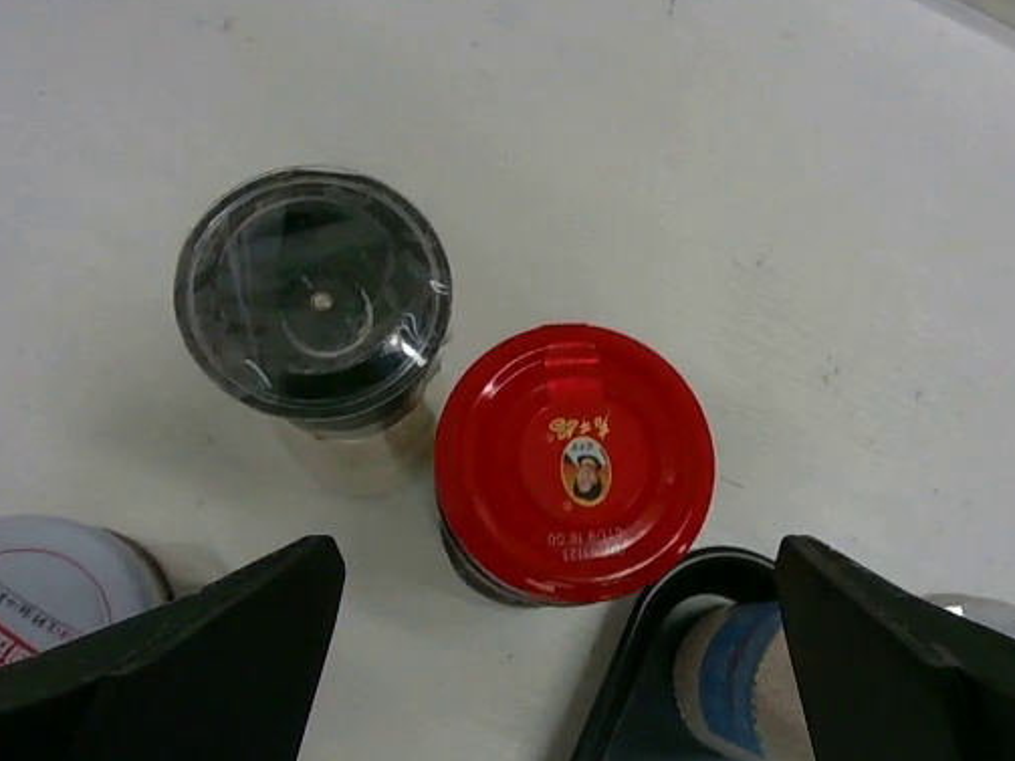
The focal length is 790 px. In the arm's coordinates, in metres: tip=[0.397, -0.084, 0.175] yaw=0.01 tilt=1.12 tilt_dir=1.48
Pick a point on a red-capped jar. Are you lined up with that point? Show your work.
Red-capped jar: at (576, 457)
Where the gripper would land if it went straight down: (534, 569)
Gap right in the picture: about 0.008 m
Gap up in the picture: about 0.026 m
Picture right, in the arm's axes = (cos(yaw), sin(yaw)) = (cos(0.01), sin(0.01)) = (1.000, 0.010)
Picture up, in the arm's axes = (-sin(yaw), cos(yaw)) = (-0.010, 1.000)
Move = gap right * picture right + gap up * picture up = 0.008 * (1.000, 0.010) + 0.026 * (-0.010, 1.000) = (0.008, 0.026) m
Goal = tip + move = (0.397, -0.084) + (0.008, 0.026) = (0.405, -0.058) m
Length of the move = sqrt(0.008^2 + 0.026^2) = 0.027 m
Lined up (within 0.02 m)? 0.027 >= 0.02, so no
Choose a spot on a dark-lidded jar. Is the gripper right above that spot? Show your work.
Dark-lidded jar: at (315, 275)
Where the gripper would land if it went straight down: (534, 569)
Gap right in the picture: about -0.052 m
Gap up in the picture: about 0.067 m
Picture right, in the arm's axes = (cos(yaw), sin(yaw)) = (cos(0.01), sin(0.01)) = (1.000, 0.010)
Picture up, in the arm's axes = (-sin(yaw), cos(yaw)) = (-0.010, 1.000)
Move = gap right * picture right + gap up * picture up = -0.052 * (1.000, 0.010) + 0.067 * (-0.010, 1.000) = (-0.053, 0.066) m
Goal = tip + move = (0.397, -0.084) + (-0.053, 0.066) = (0.344, -0.018) m
Length of the move = sqrt((-0.053)^2 + 0.066^2) = 0.085 m
Lined up (within 0.02 m)? 0.085 >= 0.02, so no
